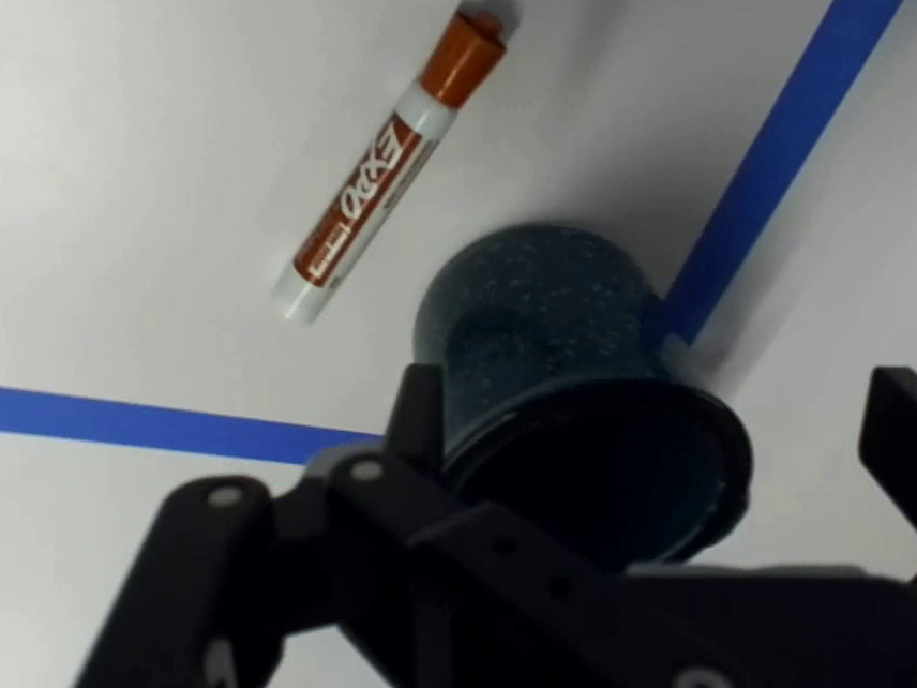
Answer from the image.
Would you mind estimating how wide the marker is? 18 mm.
For this image, determine the depth of the mug. 241 mm.
From the camera, how far is the marker? 250 mm.
what length is the marker 125 mm.
